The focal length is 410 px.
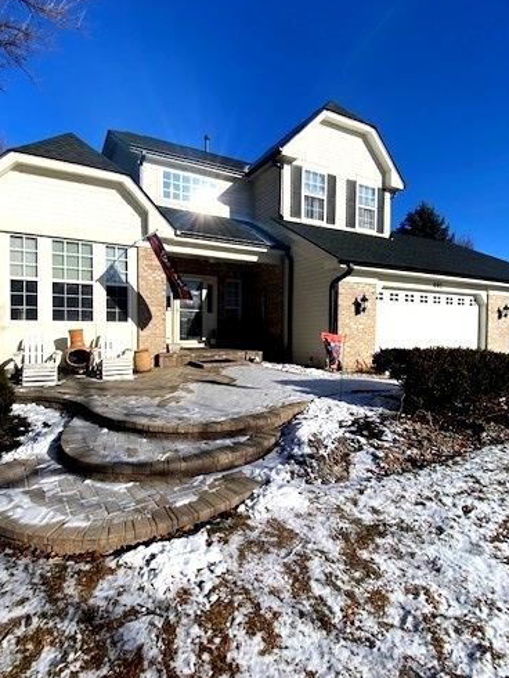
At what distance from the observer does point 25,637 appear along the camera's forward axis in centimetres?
235

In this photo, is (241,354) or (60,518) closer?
(60,518)

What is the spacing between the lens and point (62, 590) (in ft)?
8.80

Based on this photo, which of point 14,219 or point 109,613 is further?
point 14,219

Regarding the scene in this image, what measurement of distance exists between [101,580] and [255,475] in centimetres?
186

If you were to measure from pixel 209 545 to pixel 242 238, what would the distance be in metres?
10.5

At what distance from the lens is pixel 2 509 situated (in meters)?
3.50

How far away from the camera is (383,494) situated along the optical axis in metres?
3.99

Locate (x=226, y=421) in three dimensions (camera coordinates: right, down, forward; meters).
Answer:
(-0.39, 1.11, 5.51)

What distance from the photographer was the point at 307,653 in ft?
7.51

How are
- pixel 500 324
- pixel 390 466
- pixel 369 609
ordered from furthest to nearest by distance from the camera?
pixel 500 324, pixel 390 466, pixel 369 609

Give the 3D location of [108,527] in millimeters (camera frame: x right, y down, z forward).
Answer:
(-1166, 1500, 3189)

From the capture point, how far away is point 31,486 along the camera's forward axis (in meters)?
4.00

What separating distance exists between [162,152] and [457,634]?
48.3 feet

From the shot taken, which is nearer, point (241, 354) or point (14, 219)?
point (14, 219)

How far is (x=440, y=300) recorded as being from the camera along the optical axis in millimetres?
13924

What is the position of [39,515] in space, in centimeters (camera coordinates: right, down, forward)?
(-185, 151, 341)

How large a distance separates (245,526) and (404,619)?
4.30ft

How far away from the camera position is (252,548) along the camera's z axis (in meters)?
3.11

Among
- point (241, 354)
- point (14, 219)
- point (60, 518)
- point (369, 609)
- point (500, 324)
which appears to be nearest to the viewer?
point (369, 609)

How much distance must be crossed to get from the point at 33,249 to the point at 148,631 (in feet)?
29.3

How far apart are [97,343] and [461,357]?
789 centimetres

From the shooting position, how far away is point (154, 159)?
44.9 feet
